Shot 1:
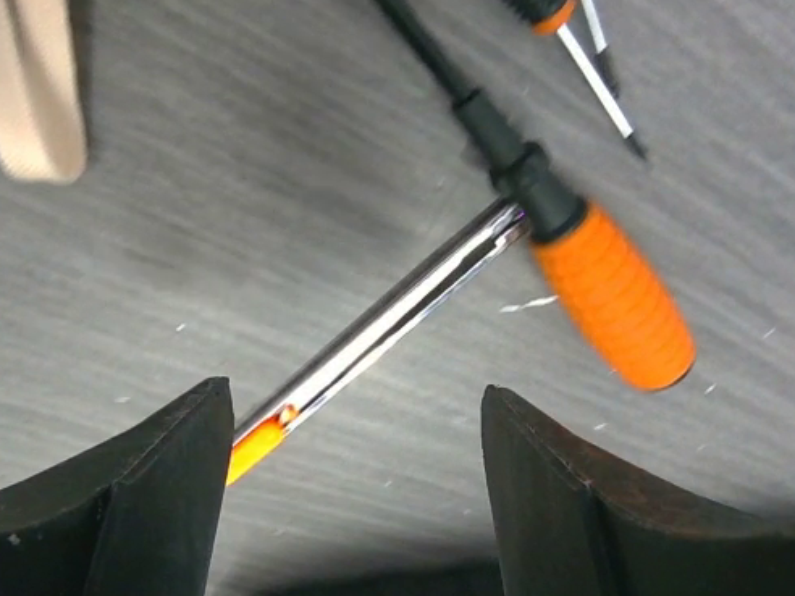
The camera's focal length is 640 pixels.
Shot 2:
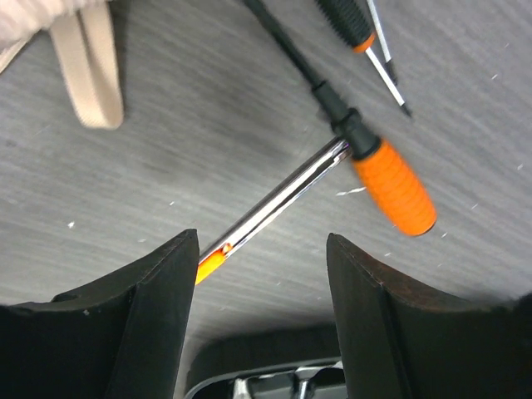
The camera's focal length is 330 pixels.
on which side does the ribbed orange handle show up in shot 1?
Right

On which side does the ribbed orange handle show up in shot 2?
Right

